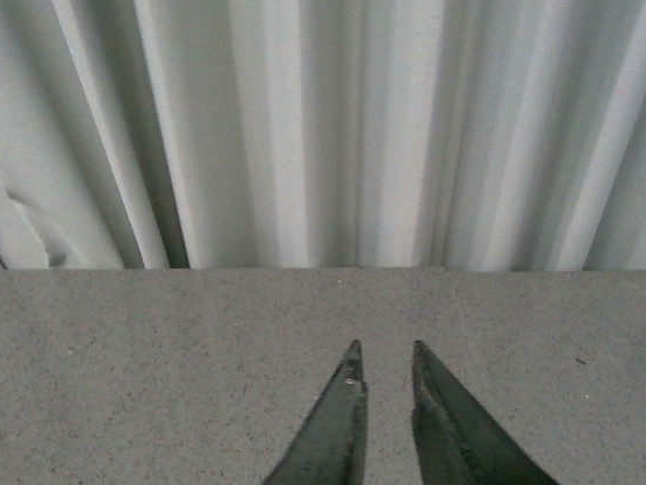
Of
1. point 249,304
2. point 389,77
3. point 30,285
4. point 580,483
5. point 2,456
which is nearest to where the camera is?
point 580,483

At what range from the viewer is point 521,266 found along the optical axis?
62.1 centimetres

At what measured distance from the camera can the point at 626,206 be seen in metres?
0.58

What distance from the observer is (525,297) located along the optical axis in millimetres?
532

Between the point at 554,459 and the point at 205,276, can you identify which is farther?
the point at 205,276

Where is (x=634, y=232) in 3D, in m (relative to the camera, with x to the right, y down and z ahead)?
(0.416, -0.014, 0.598)

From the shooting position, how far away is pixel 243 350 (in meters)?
0.47

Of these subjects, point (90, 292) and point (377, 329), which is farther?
point (90, 292)

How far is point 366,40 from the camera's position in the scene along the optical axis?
0.49 m

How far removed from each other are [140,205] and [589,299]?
53.5 cm

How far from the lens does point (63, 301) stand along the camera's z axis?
54.0 cm

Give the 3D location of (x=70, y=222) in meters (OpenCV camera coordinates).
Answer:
(-0.299, -0.023, 0.554)

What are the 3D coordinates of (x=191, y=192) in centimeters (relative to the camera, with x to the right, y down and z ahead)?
(-15.2, -5.8, 54.0)

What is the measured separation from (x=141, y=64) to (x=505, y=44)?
38.2 centimetres

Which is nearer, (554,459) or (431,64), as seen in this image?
(554,459)

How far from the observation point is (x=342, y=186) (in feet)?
1.92

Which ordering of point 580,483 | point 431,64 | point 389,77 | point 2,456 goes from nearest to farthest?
point 580,483, point 2,456, point 431,64, point 389,77

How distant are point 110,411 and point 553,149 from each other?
0.55 m

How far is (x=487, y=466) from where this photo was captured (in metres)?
0.07

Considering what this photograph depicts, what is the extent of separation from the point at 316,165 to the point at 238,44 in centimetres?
15.2

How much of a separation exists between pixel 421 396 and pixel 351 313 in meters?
0.43

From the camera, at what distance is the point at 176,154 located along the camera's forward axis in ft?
1.67

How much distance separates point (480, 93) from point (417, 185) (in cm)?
12.2
